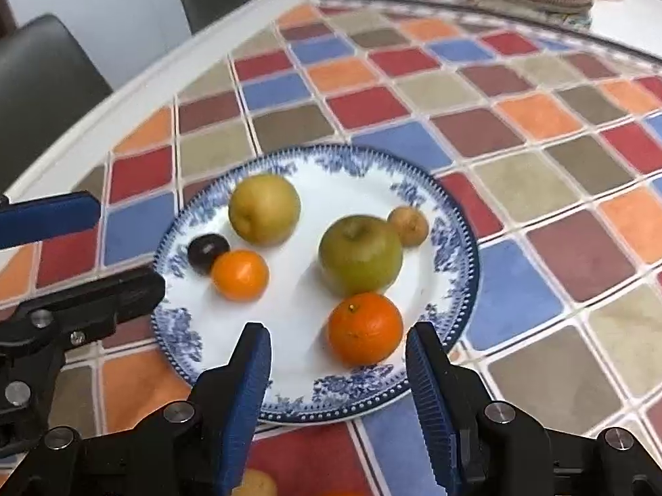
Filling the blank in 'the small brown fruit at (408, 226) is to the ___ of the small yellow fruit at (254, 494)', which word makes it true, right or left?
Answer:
Right
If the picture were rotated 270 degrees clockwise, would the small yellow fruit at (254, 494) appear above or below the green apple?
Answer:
Below
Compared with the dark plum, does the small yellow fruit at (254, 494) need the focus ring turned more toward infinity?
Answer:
No
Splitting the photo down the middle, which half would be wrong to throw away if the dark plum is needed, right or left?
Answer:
Left
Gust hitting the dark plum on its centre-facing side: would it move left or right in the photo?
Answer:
Left
